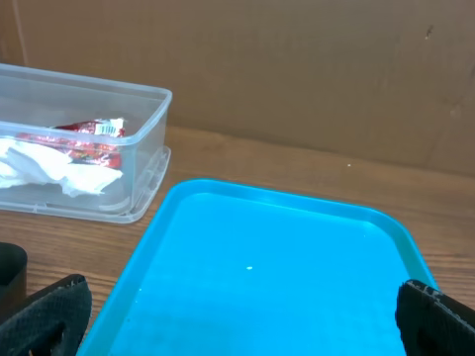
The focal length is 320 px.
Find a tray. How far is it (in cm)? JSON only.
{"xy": [267, 271], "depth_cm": 32.7}
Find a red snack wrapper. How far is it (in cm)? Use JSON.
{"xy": [89, 152], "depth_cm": 32.0}
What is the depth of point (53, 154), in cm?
32.6
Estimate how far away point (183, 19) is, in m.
0.517
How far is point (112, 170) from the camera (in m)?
0.336
